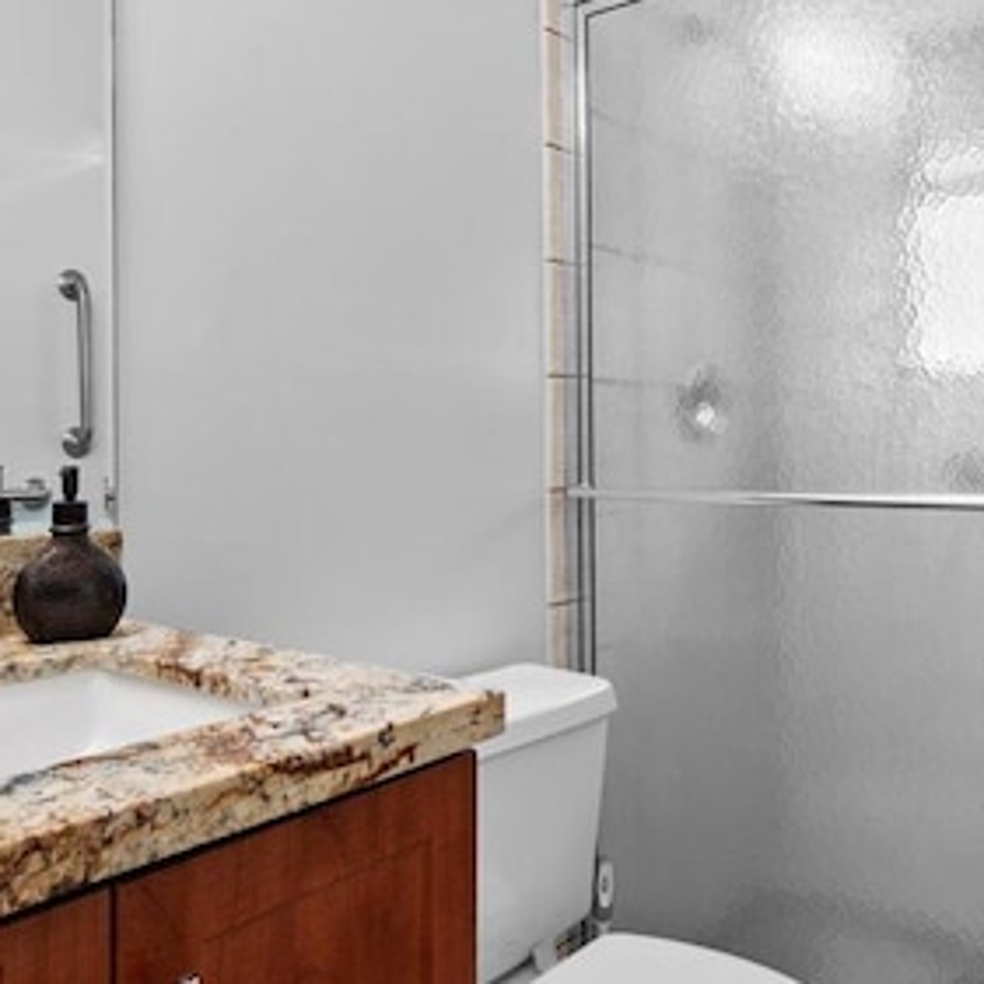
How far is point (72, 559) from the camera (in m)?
1.083
